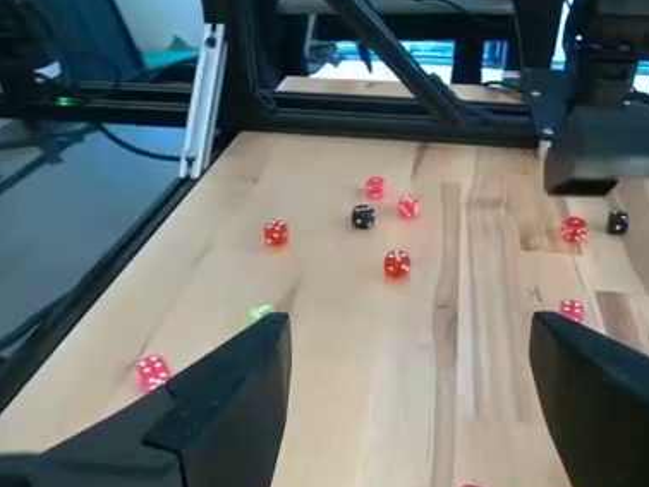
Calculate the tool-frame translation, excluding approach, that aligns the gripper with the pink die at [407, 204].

Shift 0.8 in right and 2.9 in down.

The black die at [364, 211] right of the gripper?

No.

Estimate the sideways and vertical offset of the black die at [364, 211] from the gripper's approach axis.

Shift 0.5 in left and 2.9 in down.

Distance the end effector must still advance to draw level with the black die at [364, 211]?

11.9 in more.

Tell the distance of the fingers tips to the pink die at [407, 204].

I'd put it at 12.9 in.

